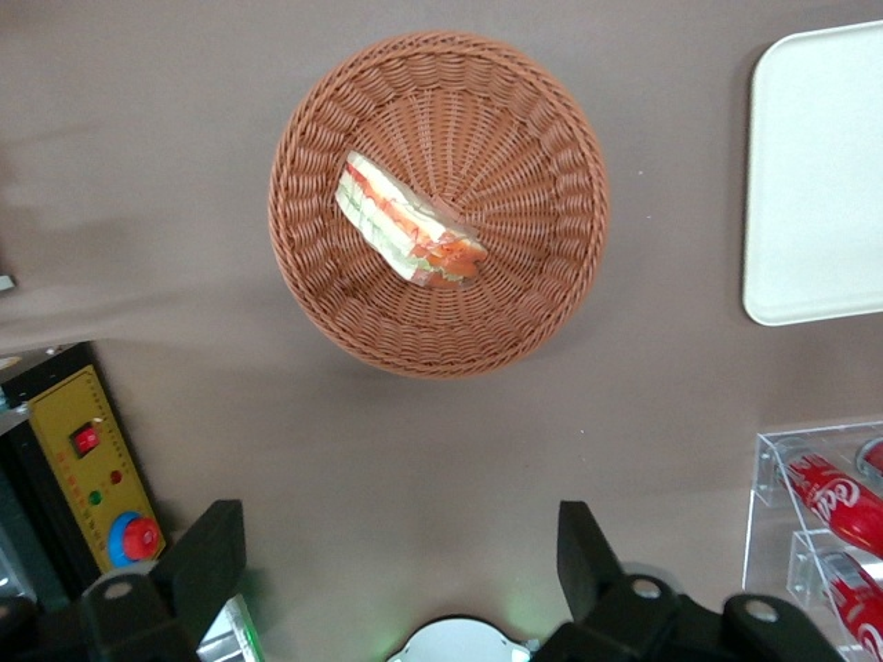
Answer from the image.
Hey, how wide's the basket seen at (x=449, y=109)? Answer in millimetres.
289
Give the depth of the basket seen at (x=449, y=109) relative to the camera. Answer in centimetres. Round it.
48
